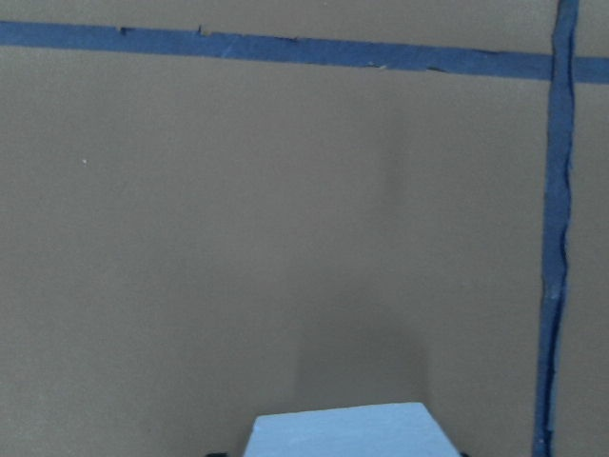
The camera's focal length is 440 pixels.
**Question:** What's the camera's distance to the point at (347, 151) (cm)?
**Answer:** 17.1 centimetres

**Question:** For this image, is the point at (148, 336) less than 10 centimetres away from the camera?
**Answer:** No

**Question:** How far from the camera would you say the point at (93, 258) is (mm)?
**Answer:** 171 millimetres

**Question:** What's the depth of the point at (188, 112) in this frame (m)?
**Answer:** 0.172 metres

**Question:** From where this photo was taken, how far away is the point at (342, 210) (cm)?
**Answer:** 17.0 centimetres

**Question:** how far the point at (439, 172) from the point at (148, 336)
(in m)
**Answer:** 0.128 metres

